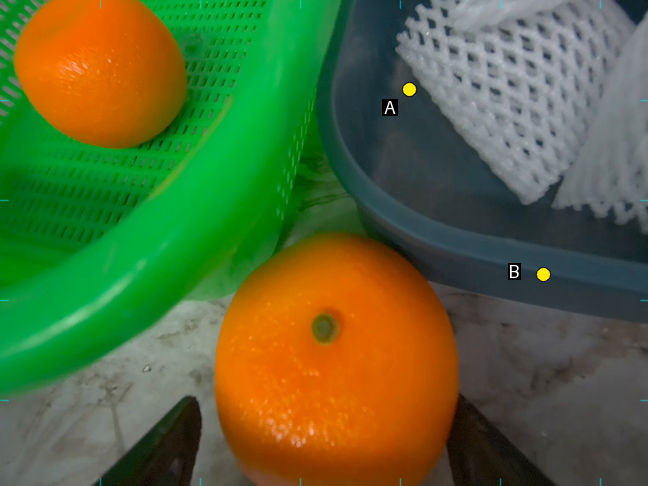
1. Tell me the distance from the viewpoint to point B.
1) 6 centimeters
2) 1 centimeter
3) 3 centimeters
1)
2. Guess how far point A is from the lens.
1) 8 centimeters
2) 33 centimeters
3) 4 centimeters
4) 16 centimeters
4)
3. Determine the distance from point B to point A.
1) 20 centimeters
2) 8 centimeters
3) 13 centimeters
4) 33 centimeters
3)
